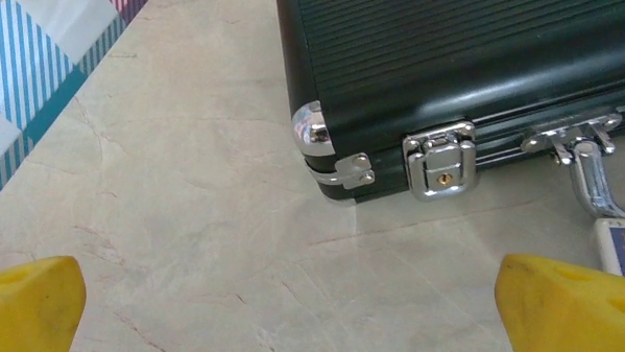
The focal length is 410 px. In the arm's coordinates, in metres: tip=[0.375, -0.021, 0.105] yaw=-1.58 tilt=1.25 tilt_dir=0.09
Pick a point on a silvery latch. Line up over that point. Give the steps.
Silvery latch: pixel (438, 163)
Going straight down, the gripper lands: below the image
Offset right in the image ≈ 0.046 m
Offset up in the image ≈ 0.059 m
Image right, in the arm's axes = (cos(yaw), sin(yaw)) = (cos(-1.58), sin(-1.58)) = (-0.009, -1.000)
Image up, in the arm's axes = (-sin(yaw), cos(yaw)) = (1.000, -0.009)
Move = offset right · image right + offset up · image up = 0.046 · (-0.009, -1.000) + 0.059 · (1.000, -0.009) = (0.059, -0.047) m
Target = tip + move = (0.375, -0.021) + (0.059, -0.047) = (0.434, -0.068) m
Distance to move = √(0.059² + (-0.047)²) = 0.075 m
Lined up before the move (within 0.02 m)? 0.075 ≥ 0.02, so no
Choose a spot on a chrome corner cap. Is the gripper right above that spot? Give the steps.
Chrome corner cap: pixel (311, 123)
Going straight down, the gripper lands: below the image
Offset right in the image ≈ 0.003 m
Offset up in the image ≈ 0.069 m
Image right, in the arm's axes = (cos(yaw), sin(yaw)) = (cos(-1.58), sin(-1.58)) = (-0.009, -1.000)
Image up, in the arm's axes = (-sin(yaw), cos(yaw)) = (1.000, -0.009)
Move = offset right · image right + offset up · image up = 0.003 · (-0.009, -1.000) + 0.069 · (1.000, -0.009) = (0.069, -0.004) m
Target = tip + move = (0.375, -0.021) + (0.069, -0.004) = (0.444, -0.025) m
Distance to move = √(0.069² + (-0.004)²) = 0.069 m
Lined up (within 0.02 m)? 0.069 ≥ 0.02, so no
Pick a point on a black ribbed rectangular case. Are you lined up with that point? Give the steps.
Black ribbed rectangular case: pixel (459, 8)
Going straight down, the gripper lands: below the image
Offset right in the image ≈ 0.069 m
Offset up in the image ≈ 0.109 m
Image right, in the arm's axes = (cos(yaw), sin(yaw)) = (cos(-1.58), sin(-1.58)) = (-0.009, -1.000)
Image up, in the arm's axes = (-sin(yaw), cos(yaw)) = (1.000, -0.009)
Move = offset right · image right + offset up · image up = 0.069 · (-0.009, -1.000) + 0.109 · (1.000, -0.009) = (0.108, -0.070) m
Target = tip + move = (0.375, -0.021) + (0.108, -0.070) = (0.483, -0.091) m
Distance to move = √(0.108² + (-0.070)²) = 0.129 m
Lined up (within 0.02 m)? 0.129 ≥ 0.02, so no
